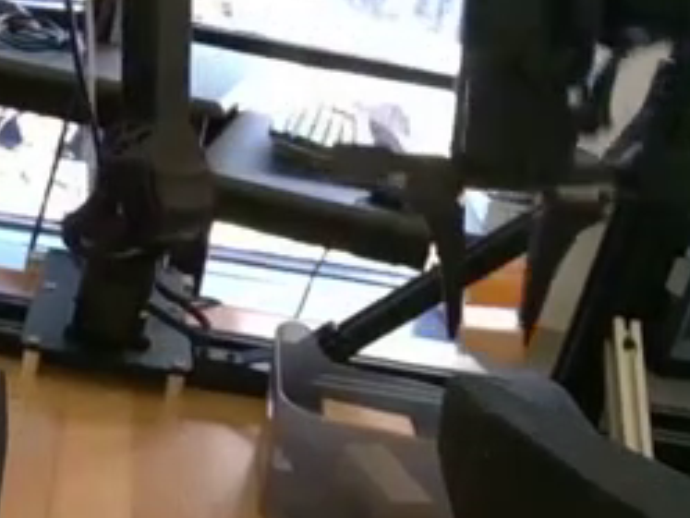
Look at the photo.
- Estimate depth: point (x=516, y=123).
[A] 49 cm
[B] 30 cm
- A
- Which sits further from the lens, point (x=214, y=31) or point (x=616, y=15)?
[A] point (x=616, y=15)
[B] point (x=214, y=31)
- B
- How much distance separates the camera from point (x=469, y=430)?
[A] 75 cm
[B] 38 cm
[C] 10 cm
[D] 20 cm
- C
